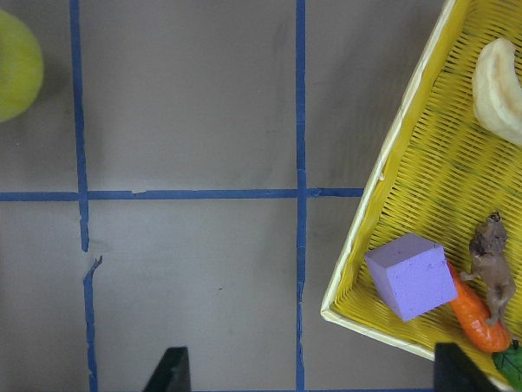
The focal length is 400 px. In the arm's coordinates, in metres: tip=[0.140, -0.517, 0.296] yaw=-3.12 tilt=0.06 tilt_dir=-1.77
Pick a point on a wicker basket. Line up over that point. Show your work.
Wicker basket: pixel (444, 173)
Going straight down, the gripper lands at: (288, 249)
Gap right in the image ≈ 0.173 m
Gap up in the image ≈ 0.081 m
Image right, in the arm's axes = (cos(yaw), sin(yaw)) = (cos(-3.12), sin(-3.12)) = (-1.000, -0.022)
Image up, in the arm's axes = (-sin(yaw), cos(yaw)) = (0.022, -1.000)
Move = gap right * image right + gap up * image up = 0.173 * (-1.000, -0.022) + 0.081 * (0.022, -1.000) = (-0.171, -0.085) m
Goal = tip + move = (0.140, -0.517) + (-0.171, -0.085) = (-0.031, -0.602) m
Distance to move = sqrt((-0.171)^2 + (-0.085)^2) = 0.191 m
Lined up to begin with (within 0.02 m)? 0.191 >= 0.02, so no
